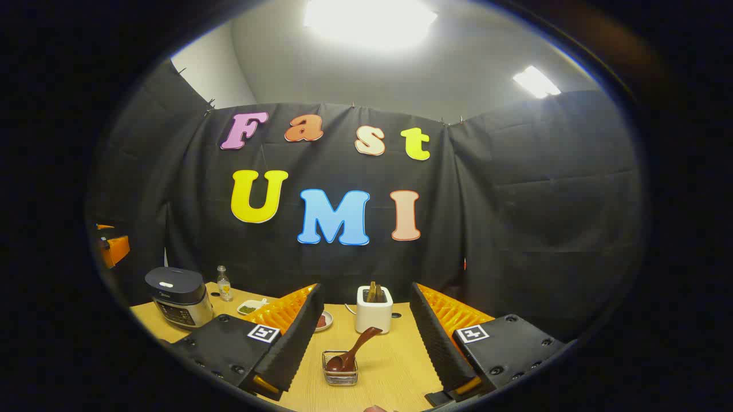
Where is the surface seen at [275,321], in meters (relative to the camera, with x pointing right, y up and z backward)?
(-0.056, -0.075, -0.079)

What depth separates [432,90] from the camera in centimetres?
176.4

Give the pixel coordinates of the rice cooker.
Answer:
[178, 296]

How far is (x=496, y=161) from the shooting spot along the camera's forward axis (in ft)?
2.77

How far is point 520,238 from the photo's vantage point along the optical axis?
2.144ft

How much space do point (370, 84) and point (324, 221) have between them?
219.9cm

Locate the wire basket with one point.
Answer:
(340,368)

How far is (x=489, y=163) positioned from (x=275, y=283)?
1.40 meters

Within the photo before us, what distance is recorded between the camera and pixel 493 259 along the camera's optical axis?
0.75 m

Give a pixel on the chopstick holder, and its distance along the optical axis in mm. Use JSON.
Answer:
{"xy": [373, 309], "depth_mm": 505}

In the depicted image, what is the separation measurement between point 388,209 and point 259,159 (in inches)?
31.01

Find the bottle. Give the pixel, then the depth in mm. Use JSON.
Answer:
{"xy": [224, 284], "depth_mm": 546}

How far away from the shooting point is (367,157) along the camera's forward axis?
39.44 inches

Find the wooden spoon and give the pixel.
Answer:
(354,350)

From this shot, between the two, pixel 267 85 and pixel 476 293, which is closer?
pixel 476 293

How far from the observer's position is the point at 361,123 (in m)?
1.05

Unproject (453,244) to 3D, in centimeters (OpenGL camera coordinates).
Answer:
(49.0, -22.4, -96.5)

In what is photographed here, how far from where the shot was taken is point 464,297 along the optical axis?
0.79 meters

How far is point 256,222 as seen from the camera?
801 millimetres

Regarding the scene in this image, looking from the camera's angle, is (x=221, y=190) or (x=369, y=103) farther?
(x=369, y=103)

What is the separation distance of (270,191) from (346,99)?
2.24 meters

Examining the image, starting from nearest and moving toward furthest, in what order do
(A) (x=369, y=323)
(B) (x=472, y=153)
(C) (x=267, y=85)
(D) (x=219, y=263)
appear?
1. (A) (x=369, y=323)
2. (D) (x=219, y=263)
3. (B) (x=472, y=153)
4. (C) (x=267, y=85)
